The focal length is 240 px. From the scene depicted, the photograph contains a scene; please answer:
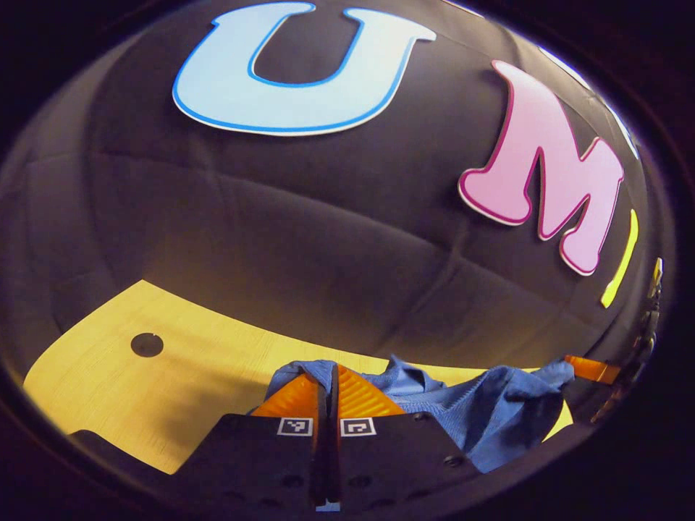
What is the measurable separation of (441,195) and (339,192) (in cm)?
11.8

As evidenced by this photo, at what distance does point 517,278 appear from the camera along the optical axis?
0.287 m

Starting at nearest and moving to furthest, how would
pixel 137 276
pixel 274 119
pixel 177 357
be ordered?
pixel 274 119 < pixel 177 357 < pixel 137 276

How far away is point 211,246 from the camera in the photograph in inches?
11.41

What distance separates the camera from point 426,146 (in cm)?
22.2

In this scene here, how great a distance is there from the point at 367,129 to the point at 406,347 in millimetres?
373

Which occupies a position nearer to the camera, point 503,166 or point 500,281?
point 503,166

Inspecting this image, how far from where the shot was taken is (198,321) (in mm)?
330

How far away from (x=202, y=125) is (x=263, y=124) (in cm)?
9.3

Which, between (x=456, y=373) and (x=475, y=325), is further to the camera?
(x=456, y=373)

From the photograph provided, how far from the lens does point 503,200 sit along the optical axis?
232mm

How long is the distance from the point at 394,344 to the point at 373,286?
0.456 ft

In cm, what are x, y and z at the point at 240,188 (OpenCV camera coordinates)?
(-13.0, -10.3, 25.2)

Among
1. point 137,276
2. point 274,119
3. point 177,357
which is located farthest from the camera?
point 137,276

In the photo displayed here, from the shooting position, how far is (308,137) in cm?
22.4

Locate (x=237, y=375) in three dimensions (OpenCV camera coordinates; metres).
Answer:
(-0.156, 0.190, 0.269)

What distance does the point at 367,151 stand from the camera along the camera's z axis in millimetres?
230

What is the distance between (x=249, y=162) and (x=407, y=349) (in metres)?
0.402

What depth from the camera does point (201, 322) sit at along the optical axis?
0.331 m

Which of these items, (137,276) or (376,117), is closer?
(376,117)

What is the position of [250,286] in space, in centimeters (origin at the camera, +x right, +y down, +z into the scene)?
(-14.2, 4.3, 31.9)

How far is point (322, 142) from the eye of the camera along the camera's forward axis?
22.7 cm

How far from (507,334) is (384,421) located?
0.421 metres
